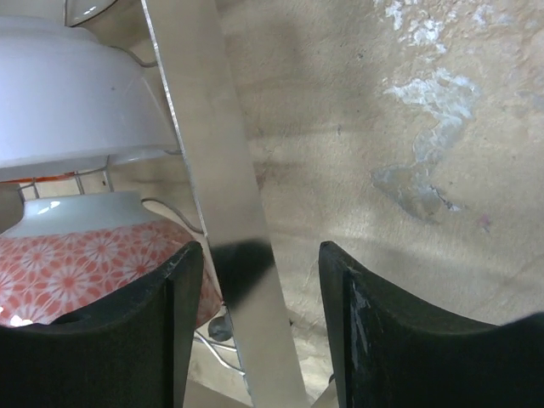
Query: i need the depth for point [51, 298]
[A] 17.6 centimetres [B] 11.9 centimetres
Result: [B] 11.9 centimetres
Query: camera to point [81, 257] distance pls
[A] 12.8 centimetres [B] 6.3 centimetres
Result: [A] 12.8 centimetres
Query: Straight-line distance, point [507, 151] to point [438, 62]?
[A] 2.1 centimetres [B] 4.0 centimetres [C] 7.7 centimetres
Result: [B] 4.0 centimetres
Query: I'd like the distance from the camera to point [413, 182].
[A] 15.4 centimetres [B] 30.4 centimetres
Result: [A] 15.4 centimetres
